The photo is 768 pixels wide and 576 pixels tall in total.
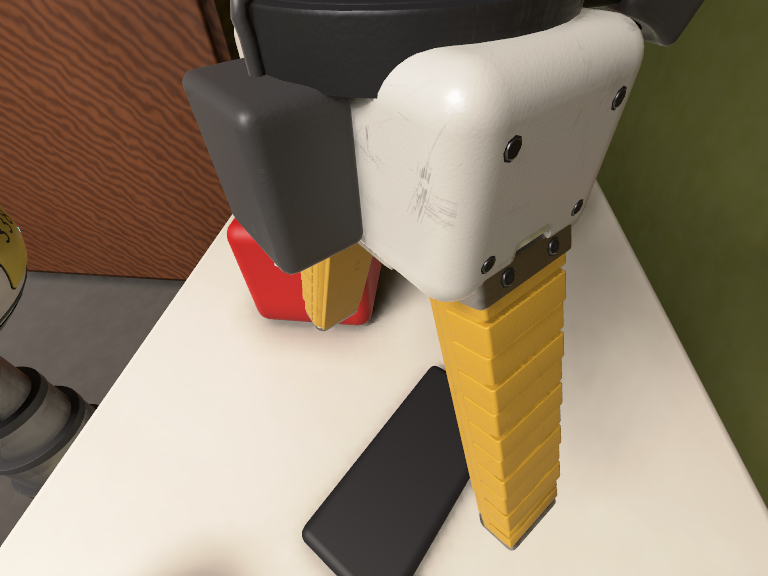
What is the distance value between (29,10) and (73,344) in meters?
1.134

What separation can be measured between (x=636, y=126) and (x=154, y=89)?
1.545 m

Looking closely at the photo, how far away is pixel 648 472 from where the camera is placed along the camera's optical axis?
0.300 m

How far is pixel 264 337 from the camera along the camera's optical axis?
411mm

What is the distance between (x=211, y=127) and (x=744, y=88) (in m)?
1.214

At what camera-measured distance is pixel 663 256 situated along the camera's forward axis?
1.099 meters

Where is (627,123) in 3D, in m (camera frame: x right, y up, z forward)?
(0.876, 0.592, 1.354)

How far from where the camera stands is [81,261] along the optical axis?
5.529 ft

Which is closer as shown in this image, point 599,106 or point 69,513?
point 599,106

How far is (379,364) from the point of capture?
38.1 centimetres

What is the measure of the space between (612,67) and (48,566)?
42.4 centimetres

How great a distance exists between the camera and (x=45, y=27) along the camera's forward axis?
1.009 metres

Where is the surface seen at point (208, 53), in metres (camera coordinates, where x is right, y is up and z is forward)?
(-0.468, 0.626, 1.005)

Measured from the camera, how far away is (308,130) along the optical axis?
2.57 inches

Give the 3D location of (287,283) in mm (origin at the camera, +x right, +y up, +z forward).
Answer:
(-95, 4, 370)

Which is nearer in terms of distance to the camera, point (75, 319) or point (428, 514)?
point (428, 514)

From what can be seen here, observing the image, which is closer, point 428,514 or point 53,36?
point 428,514

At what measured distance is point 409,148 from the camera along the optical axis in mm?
61

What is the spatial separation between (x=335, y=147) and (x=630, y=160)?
62.14 inches

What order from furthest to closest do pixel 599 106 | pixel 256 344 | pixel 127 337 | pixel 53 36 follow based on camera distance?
1. pixel 127 337
2. pixel 53 36
3. pixel 256 344
4. pixel 599 106

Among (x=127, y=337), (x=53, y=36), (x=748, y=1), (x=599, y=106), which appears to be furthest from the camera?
(x=127, y=337)

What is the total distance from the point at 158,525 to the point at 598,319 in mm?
449

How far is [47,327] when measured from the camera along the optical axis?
158.1 centimetres
